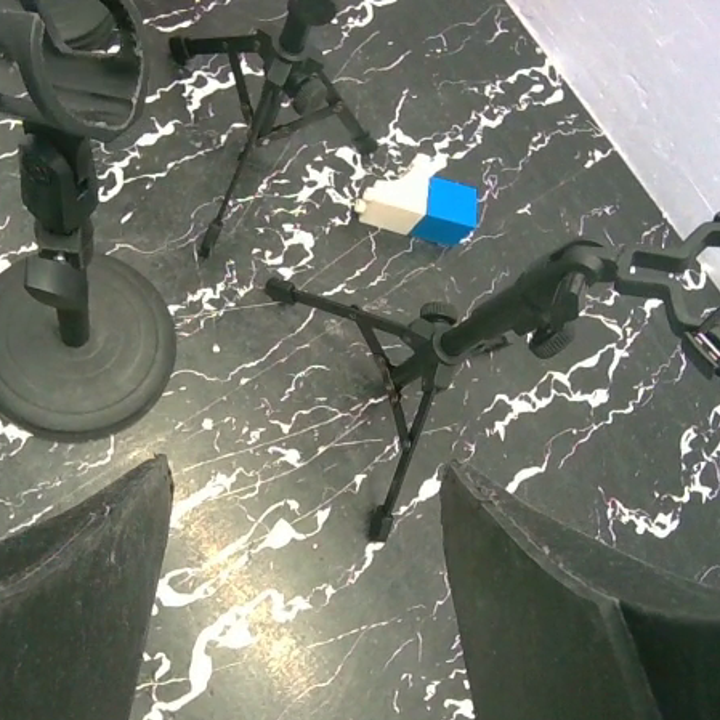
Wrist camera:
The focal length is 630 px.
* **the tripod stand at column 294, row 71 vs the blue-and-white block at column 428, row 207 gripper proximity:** The tripod stand.
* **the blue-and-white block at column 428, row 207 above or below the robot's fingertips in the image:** Above.
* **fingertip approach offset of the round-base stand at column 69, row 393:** 153 mm.
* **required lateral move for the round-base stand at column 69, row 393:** Left.
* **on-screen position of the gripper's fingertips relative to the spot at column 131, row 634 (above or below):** Above.
